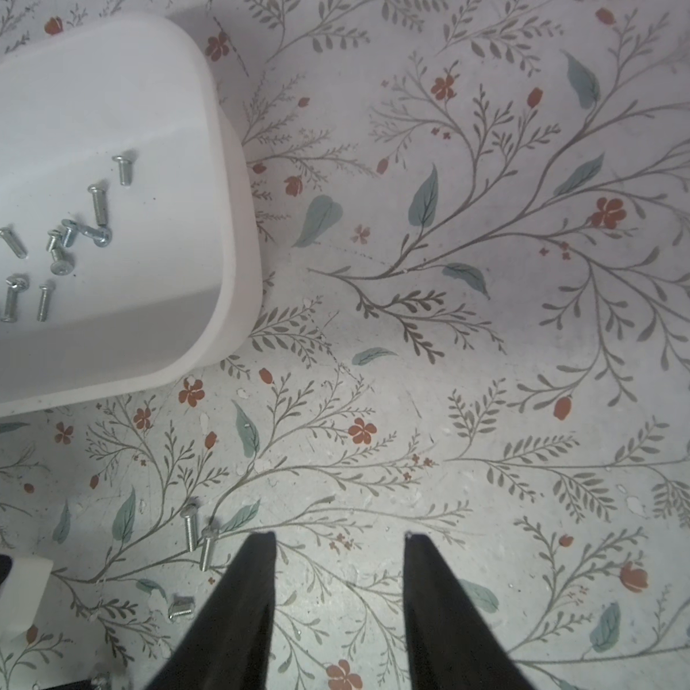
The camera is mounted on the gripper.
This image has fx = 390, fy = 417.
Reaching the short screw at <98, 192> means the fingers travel 15.3cm left, 5.5cm up and 19.2cm forward.
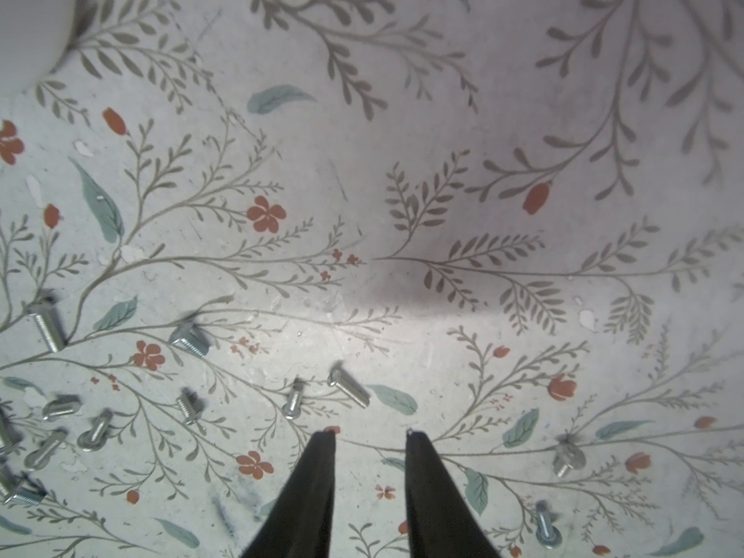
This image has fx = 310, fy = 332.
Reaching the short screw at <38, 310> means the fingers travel 14.3cm left, 1.4cm up and 5.0cm forward.
